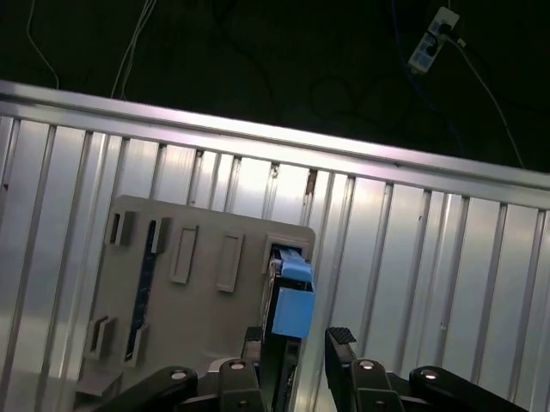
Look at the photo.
Looking through the camera, the grey holder at <206, 233> is about 34 cm away.
From the lens, the surface at <305, 93> is about 118 cm away.
The camera is separated from the surface at <222, 324> by 34 cm.
As far as I can tell, the disk at <289, 310> is 19 cm from the camera.
The vector from the grey holder at <206, 233> to the surface at <67, 380> has a length of 21 cm.
